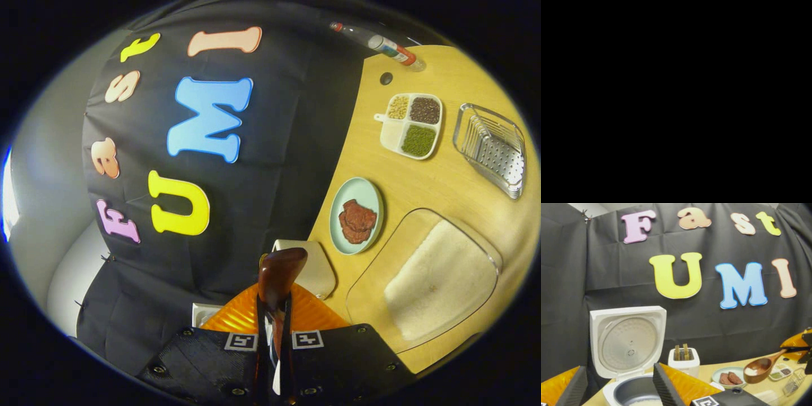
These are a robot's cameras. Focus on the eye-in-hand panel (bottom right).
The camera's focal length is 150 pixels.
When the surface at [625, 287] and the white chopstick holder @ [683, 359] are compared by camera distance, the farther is the surface at [625, 287].
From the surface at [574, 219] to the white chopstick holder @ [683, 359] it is 1438 mm.
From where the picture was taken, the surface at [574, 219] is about 863 mm away.
